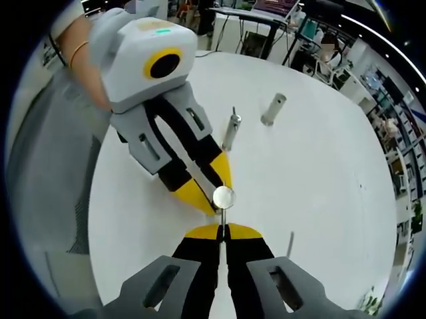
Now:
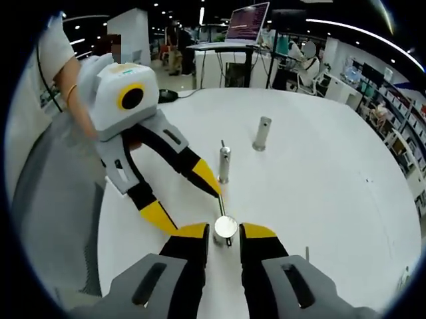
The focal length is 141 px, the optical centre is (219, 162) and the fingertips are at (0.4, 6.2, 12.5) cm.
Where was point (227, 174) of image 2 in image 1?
[231, 142]
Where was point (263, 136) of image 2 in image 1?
[274, 112]
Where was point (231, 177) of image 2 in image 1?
[235, 146]
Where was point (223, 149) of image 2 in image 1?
[234, 116]
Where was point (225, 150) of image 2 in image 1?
[236, 118]
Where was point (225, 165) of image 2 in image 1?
[233, 132]
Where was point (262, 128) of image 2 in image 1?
[275, 104]
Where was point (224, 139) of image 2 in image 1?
[235, 106]
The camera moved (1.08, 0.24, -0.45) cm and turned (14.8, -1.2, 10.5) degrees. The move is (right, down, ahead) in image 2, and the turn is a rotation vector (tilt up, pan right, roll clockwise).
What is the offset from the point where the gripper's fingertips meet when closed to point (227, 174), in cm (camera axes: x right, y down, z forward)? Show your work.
In image 1: (231, 142)
Lens distortion: small
With the camera's turn undone = (231, 142) rotated by (-14.8, 1.2, -10.5) degrees = (233, 176)
Shift in x = 233 - 227 = 6 px, too small to triangulate
Depth ≈ 19.8 cm
Right of the camera = (x - centre x) · depth / focal length = (227 - 219) · 19.8 / 141 = 1.1 cm
Down from the camera = (y - centre y) · depth / focal length = (174 - 162) · 19.8 / 141 = 1.7 cm
From the fingertips = (right, down, depth) - fingertips = (1.1, 1.7, 19.8) - (0.4, 6.2, 12.5) = (0.7, -4.5, 7.3) cm
Between the fingers? no
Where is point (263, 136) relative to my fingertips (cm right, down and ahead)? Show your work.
In image 1: (274, 112)
Lens distortion: small
With the camera's turn undone = (274, 112) rotated by (-14.8, 1.2, -10.5) degrees = (268, 141)
Shift in x = 268 - 263 = 5 px, too small to triangulate
Depth ≈ 23.7 cm
Right of the camera ≈ 7.6 cm
Down from the camera ≈ -4.5 cm
From the fingertips = (right, down, depth) - fingertips = (7.6, -4.5, 23.7) - (0.4, 6.2, 12.5) = (7.2, -10.7, 11.2) cm
Between the fingers? no
